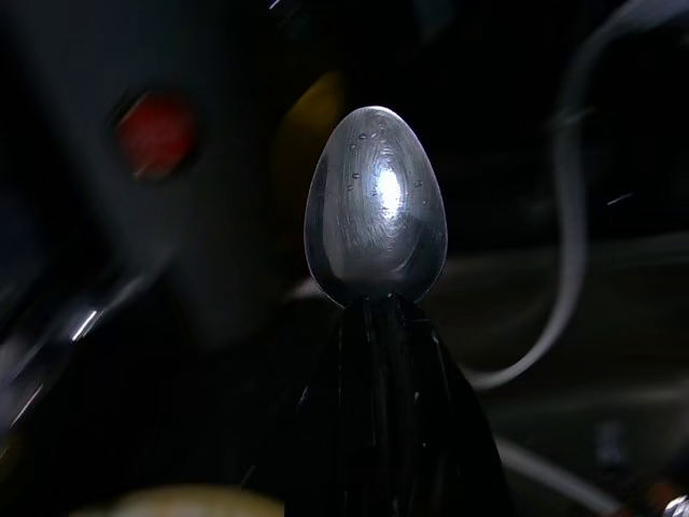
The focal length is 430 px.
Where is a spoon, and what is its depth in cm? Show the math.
Pixel: (376, 210)
Opposite edges: (306, 210), (441, 200)
Apparent size = √((441 − 306)² + (210 − 200)²) = 135 px
Real size ≈ 4.1 cm
Depth = focal length × real size / apparent size = 430 × 4.1 / 135 = 13.1 cm
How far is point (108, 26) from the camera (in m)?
0.206
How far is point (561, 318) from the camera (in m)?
0.471
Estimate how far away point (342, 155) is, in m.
0.128
